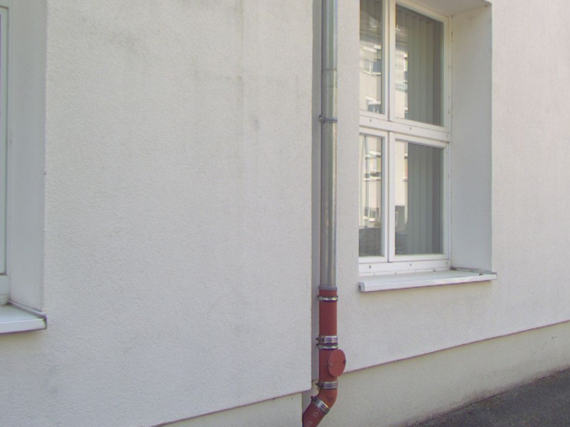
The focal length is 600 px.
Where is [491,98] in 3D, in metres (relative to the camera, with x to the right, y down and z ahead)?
(1.78, -0.96, 5.29)

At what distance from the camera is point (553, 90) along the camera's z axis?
6.05 meters

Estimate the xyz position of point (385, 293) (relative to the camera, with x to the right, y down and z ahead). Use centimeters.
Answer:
(70, 54, 422)

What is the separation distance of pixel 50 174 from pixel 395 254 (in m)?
3.21

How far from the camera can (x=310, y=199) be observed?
3.57 meters

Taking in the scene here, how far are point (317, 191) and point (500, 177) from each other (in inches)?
90.4

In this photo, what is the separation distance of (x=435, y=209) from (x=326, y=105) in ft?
8.22

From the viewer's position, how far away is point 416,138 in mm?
5231

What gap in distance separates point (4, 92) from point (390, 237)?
3150 millimetres

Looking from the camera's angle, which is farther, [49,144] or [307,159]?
[307,159]

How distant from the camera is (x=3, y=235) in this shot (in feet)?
8.92

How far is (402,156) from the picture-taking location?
5.50 m

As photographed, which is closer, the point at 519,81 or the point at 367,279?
the point at 367,279

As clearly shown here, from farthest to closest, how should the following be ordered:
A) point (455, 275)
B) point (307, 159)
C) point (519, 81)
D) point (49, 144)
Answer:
point (519, 81)
point (455, 275)
point (307, 159)
point (49, 144)

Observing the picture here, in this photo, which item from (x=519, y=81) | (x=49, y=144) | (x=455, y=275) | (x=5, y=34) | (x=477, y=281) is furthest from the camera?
(x=519, y=81)

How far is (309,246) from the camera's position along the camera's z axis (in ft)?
11.6

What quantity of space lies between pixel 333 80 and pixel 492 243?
94.4 inches

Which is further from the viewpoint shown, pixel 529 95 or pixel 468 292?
pixel 529 95

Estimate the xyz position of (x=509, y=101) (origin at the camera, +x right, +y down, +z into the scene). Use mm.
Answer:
(2004, -958, 5457)

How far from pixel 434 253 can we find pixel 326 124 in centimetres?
214

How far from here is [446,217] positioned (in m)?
5.52

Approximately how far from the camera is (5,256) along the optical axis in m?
2.71

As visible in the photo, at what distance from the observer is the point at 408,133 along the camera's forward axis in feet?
16.8
